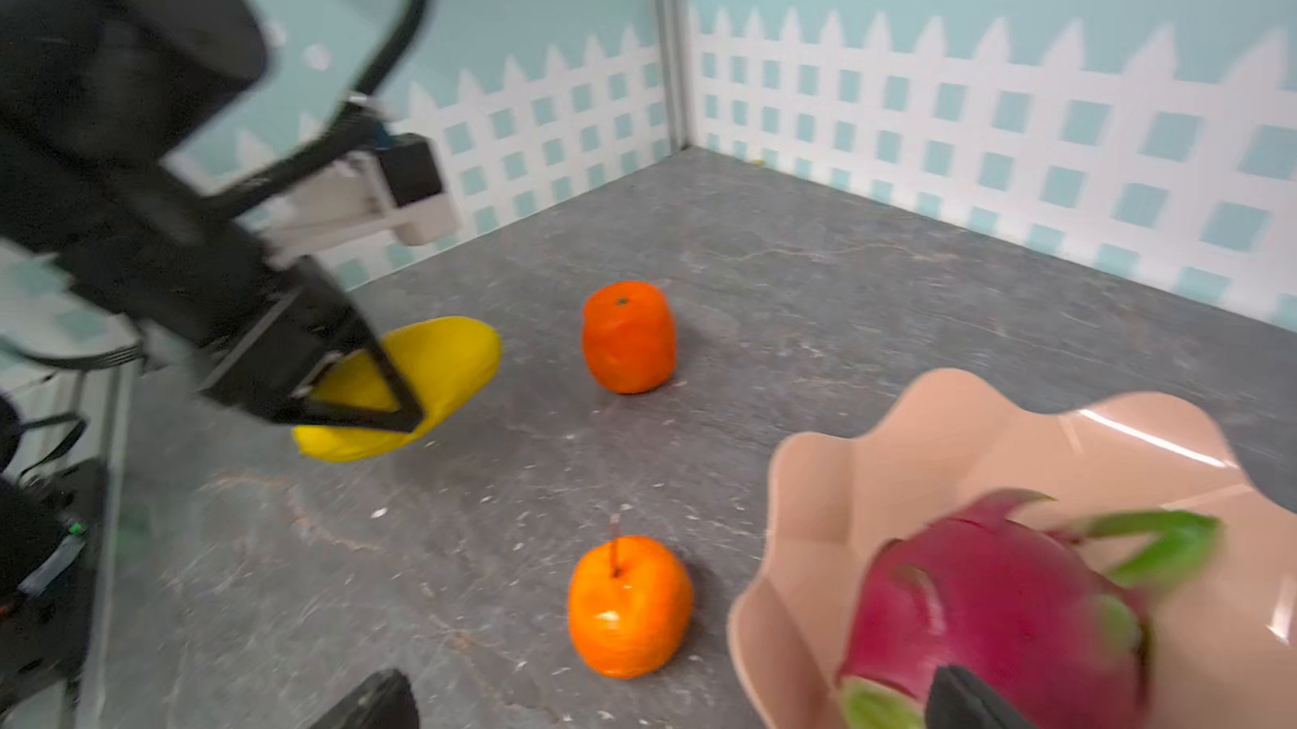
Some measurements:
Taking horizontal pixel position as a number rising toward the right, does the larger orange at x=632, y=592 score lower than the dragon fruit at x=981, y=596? yes
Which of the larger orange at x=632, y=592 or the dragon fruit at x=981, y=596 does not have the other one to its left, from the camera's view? the larger orange
